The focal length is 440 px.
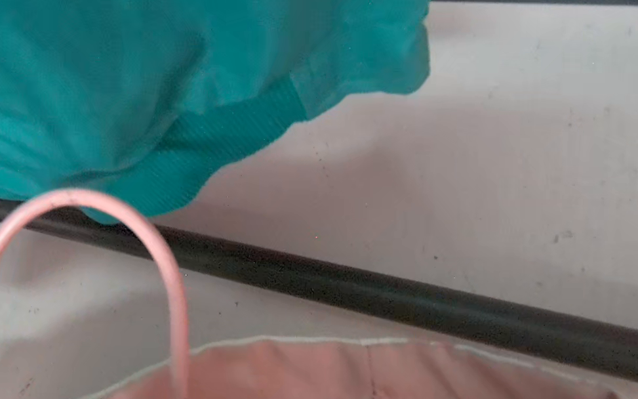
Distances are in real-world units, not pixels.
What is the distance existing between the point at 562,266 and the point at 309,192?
0.127 meters

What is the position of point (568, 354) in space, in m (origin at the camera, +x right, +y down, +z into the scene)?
(0.100, 0.061, 0.203)

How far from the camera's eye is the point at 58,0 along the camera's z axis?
0.073 meters

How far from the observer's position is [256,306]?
0.799ft

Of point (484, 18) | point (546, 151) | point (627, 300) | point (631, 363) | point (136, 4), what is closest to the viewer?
point (136, 4)

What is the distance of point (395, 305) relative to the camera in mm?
212

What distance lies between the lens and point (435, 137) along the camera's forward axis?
26.2 cm

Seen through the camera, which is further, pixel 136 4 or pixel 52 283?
pixel 52 283

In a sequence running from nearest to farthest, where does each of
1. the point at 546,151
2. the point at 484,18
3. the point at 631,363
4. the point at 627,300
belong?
the point at 631,363 < the point at 627,300 < the point at 546,151 < the point at 484,18

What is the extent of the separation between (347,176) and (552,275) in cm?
10.8

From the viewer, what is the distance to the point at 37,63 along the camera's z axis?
0.255ft

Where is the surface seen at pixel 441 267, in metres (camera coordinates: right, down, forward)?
(0.060, 0.034, 0.243)

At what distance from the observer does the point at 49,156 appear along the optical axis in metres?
0.102

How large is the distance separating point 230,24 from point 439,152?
186mm

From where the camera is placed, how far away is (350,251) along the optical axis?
0.249 meters

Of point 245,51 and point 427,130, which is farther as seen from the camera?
point 427,130

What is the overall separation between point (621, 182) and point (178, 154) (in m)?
0.217

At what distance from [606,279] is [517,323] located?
60mm

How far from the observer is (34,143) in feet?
0.317

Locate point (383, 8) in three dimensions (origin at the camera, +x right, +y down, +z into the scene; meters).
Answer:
(0.015, -0.045, 0.122)

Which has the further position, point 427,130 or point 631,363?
point 427,130

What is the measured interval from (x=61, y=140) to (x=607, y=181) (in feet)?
0.816

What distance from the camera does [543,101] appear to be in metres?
0.262
